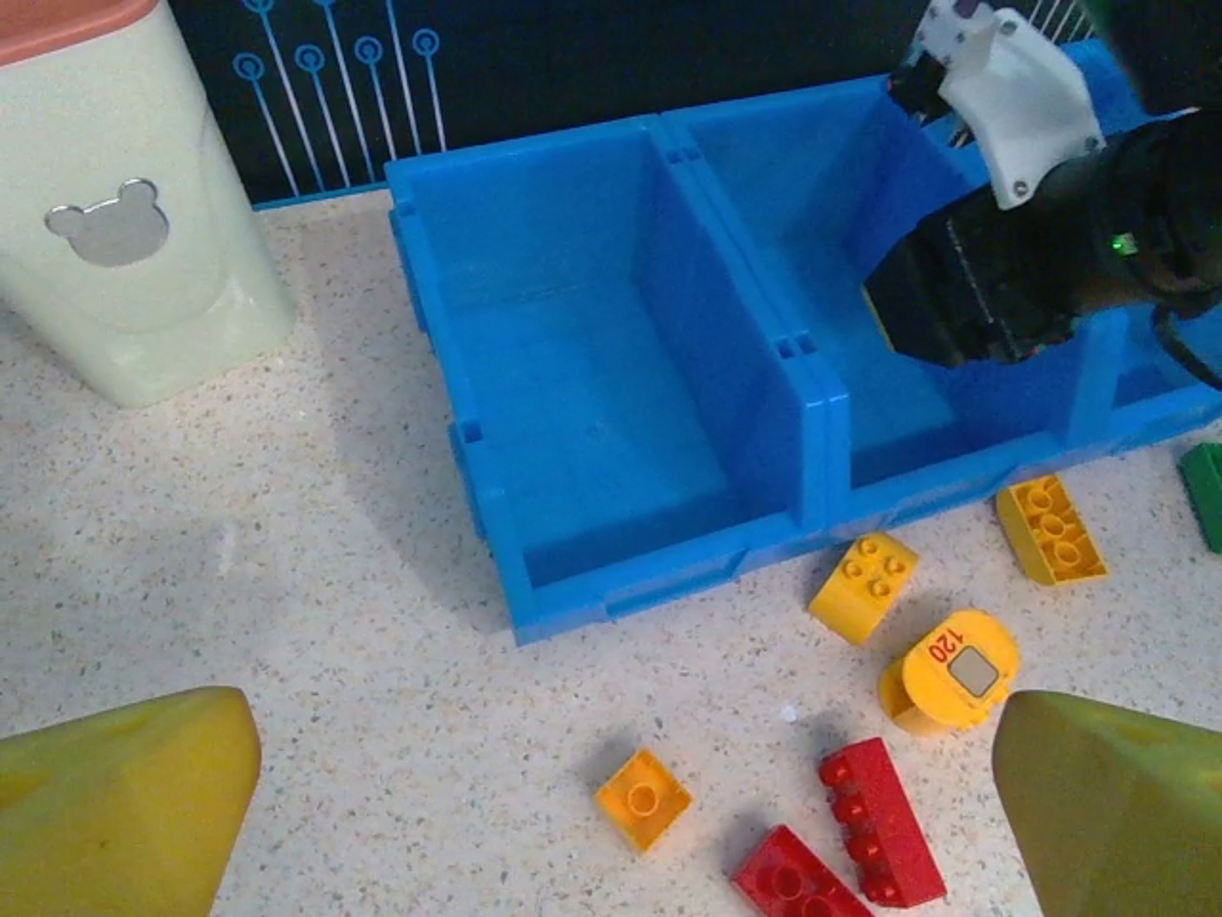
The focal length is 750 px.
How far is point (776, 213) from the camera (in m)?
0.496
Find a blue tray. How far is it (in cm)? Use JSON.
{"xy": [690, 411], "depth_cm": 44.2}
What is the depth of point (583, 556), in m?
0.395
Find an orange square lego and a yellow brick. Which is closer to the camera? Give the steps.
Orange square lego: at (642, 797), depth ≈ 32.4 cm
Yellow brick: at (854, 600), depth ≈ 37.3 cm
Comparison: 32.4 < 37.3
Closer: orange square lego
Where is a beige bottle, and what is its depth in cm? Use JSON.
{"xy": [138, 268], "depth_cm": 36.0}
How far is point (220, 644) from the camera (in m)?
0.363
